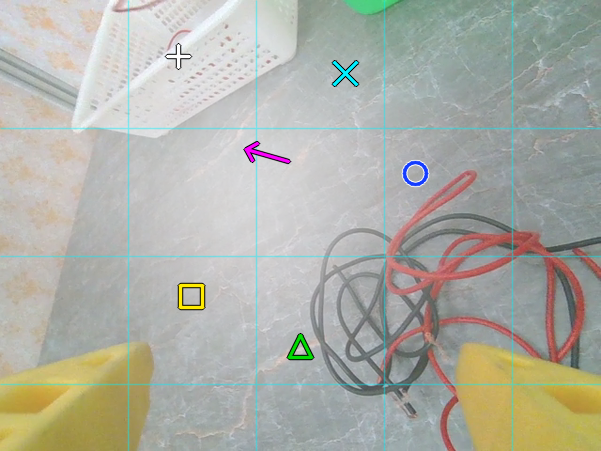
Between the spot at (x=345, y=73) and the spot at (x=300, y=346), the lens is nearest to the spot at (x=300, y=346).
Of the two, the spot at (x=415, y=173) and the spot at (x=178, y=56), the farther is the spot at (x=178, y=56).
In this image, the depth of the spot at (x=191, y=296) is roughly 0.39 meters.
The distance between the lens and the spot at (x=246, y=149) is 0.41 meters.
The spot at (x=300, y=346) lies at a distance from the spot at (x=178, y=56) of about 0.29 meters.
